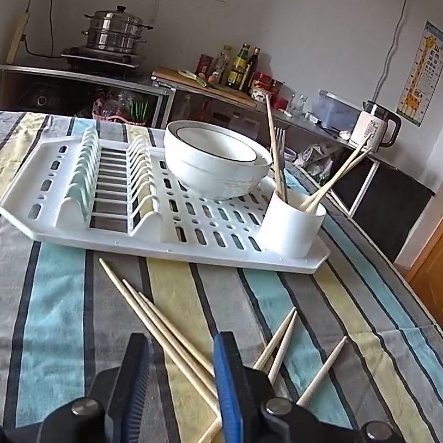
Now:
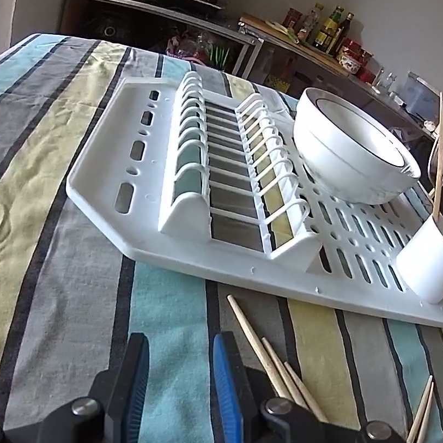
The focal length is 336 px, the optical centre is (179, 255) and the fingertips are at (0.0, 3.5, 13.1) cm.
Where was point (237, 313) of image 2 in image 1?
[105, 266]
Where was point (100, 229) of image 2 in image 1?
[18, 227]
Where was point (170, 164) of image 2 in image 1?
[65, 189]
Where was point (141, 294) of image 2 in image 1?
[43, 261]
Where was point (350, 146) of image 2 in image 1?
[200, 156]
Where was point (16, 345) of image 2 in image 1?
out of view
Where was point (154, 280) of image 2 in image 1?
[52, 252]
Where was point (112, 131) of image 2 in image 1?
[29, 176]
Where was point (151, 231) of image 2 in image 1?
[49, 226]
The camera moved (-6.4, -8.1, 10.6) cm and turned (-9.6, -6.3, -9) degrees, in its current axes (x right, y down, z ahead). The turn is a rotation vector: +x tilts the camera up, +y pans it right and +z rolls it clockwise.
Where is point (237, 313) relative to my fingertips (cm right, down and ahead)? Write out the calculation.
Match in image 1: (105, 266)
Lens distortion: small
With the camera's turn undone = (105, 266) rotated by (9.6, 6.3, 9) degrees = (146, 201)
Shift in y = 201 − 313 = -112 px
Pixels from centre = 201 − 255 = -54 px
Depth = (focal length × move down − pixels from centre × move ahead) ÷ shift = (336 × (-8.1) − (-54) × 10.6) ÷ (-112) = (-2721.6 − (-572.4)) ÷ (-112) = -2149.2 ÷ (-112) = 19.2 cm
Right of the camera = (x − centre x) × depth ÷ focal length = (237 − 179) × 19.2 ÷ 336 = 3.3 cm
Down from the camera = (y − centre y) × depth ÷ focal length = (313 − 255) × 19.2 ÷ 336 = 3.3 cm
From the fingertips = (right, down, depth) − fingertips = (3.3, 3.3, 19.2) − (0.0, 3.5, 13.1) = (3.3, -0.2, 6.1) cm
Would the fingertips close on that exact spot? no
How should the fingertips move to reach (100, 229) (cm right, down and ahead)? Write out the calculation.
Match in image 1: (18, 227)
Lens distortion: too large to triangulate
Estimated depth ≈ 18.8 cm
Right of the camera = (x − centre x) × depth ÷ focal length = (100 − 179) × 18.8 ÷ 336 = -4.4 cm
Down from the camera = (y − centre y) × depth ÷ focal length = (229 − 255) × 18.8 ÷ 336 = -1.5 cm
From the fingertips = (right, down, depth) − fingertips = (-4.4, -1.5, 18.8) − (0.0, 3.5, 13.1) = (-4.4, -5.0, 5.7) cm
Would the fingertips close on that exact spot? no
